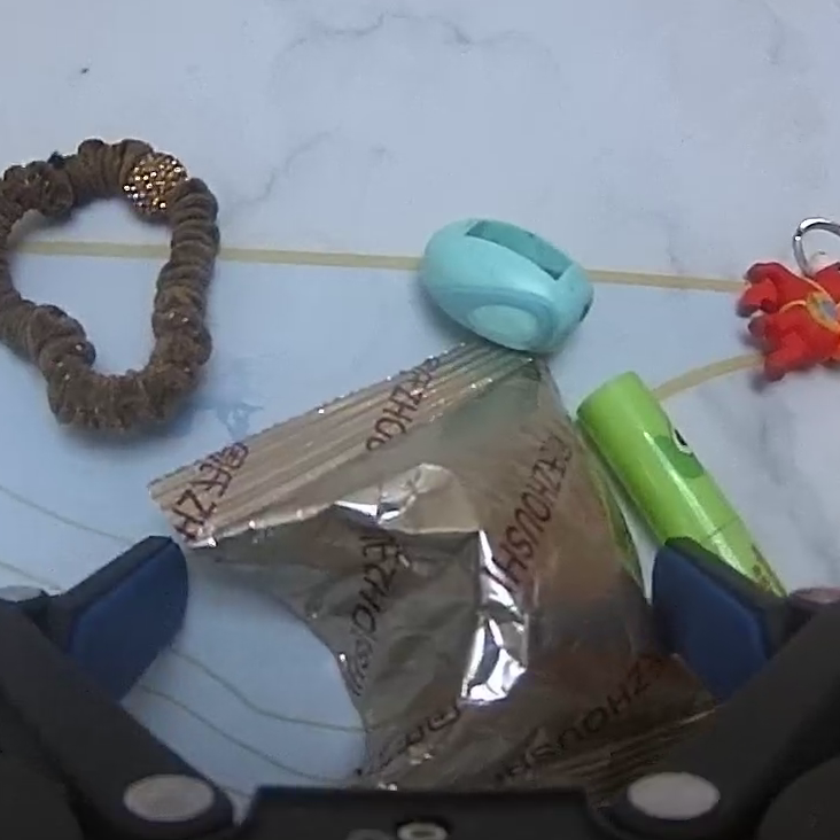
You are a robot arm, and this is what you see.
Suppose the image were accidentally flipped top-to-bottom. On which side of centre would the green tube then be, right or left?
Right
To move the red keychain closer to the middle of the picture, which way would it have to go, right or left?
Left
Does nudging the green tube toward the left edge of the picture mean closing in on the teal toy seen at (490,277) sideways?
Yes
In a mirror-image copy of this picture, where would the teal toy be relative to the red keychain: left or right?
Right
